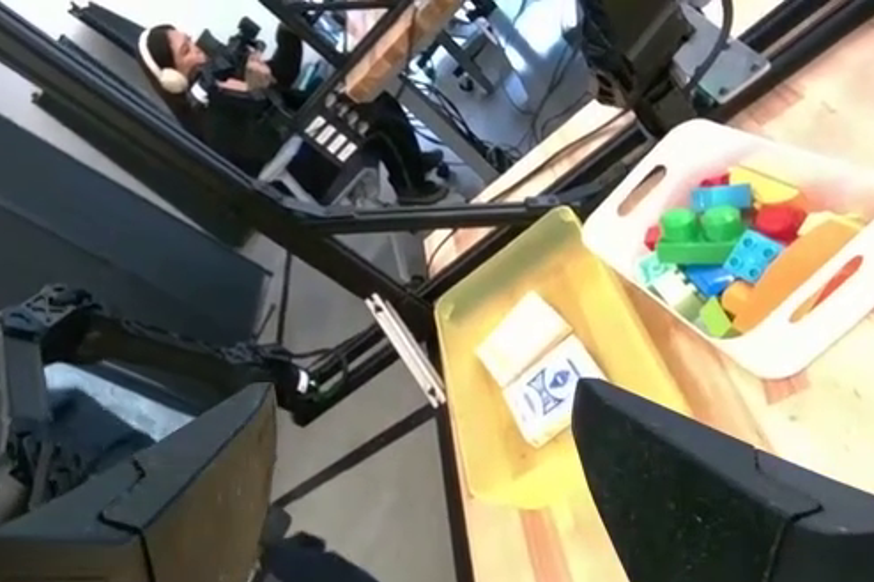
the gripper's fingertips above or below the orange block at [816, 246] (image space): Below
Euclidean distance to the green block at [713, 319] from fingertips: 0.40 m
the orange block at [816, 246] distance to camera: 0.36 m
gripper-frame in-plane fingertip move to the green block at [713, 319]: Right by 0.24 m, down by 0.10 m
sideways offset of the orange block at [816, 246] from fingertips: Right by 0.26 m
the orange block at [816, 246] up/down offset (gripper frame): Down by 0.03 m
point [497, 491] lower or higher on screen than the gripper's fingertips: Lower
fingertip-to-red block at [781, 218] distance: 0.44 m
